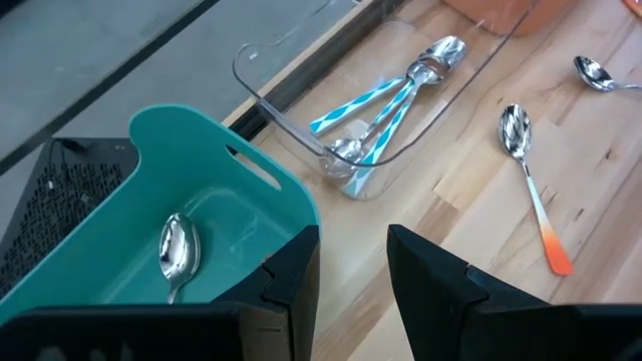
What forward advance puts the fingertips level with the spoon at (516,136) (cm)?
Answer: 23 cm ahead.
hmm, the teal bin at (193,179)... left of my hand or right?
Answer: It's left for the teal bin at (193,179).
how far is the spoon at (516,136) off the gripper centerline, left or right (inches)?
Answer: About 7 in to the right.
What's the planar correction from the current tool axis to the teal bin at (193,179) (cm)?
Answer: It's 14 cm to the left and 5 cm down.
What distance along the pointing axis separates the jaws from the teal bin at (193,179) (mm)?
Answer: Something like 207 mm.
